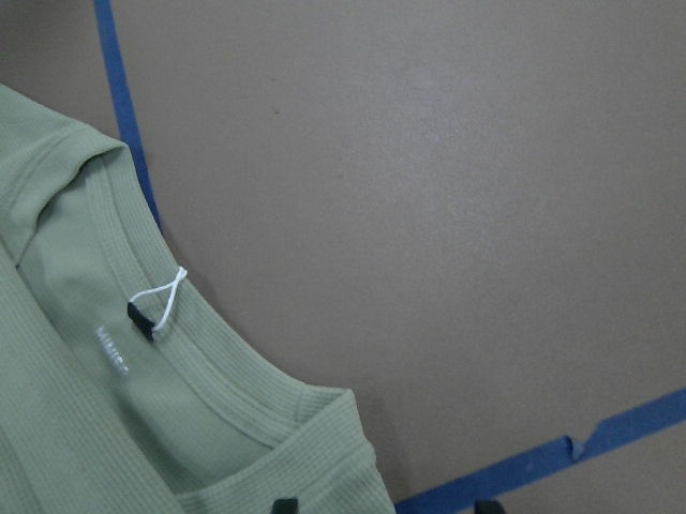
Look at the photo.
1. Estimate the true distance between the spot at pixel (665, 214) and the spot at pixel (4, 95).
33.2 cm.
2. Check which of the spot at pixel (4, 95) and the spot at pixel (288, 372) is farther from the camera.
The spot at pixel (4, 95).
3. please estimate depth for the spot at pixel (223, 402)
19.3 cm.
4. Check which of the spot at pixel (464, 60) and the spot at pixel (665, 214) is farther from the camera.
The spot at pixel (464, 60).
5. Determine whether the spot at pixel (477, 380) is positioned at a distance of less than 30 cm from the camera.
Yes.
